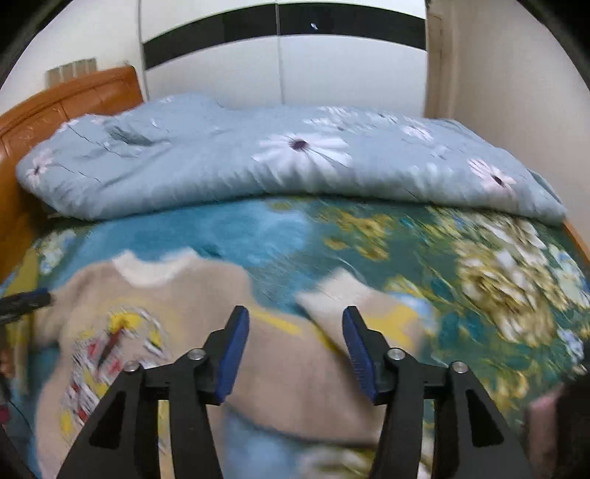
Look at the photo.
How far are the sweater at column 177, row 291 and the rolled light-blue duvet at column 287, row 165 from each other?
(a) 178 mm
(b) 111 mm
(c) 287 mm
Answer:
c
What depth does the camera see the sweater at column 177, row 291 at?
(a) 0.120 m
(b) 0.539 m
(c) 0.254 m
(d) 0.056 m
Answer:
c
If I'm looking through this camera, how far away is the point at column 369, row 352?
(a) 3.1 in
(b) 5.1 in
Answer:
a
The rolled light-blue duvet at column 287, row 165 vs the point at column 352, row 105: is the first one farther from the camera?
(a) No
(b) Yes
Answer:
a
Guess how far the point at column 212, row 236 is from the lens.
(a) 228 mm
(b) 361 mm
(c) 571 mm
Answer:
b
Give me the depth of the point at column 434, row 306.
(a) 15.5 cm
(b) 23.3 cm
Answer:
b
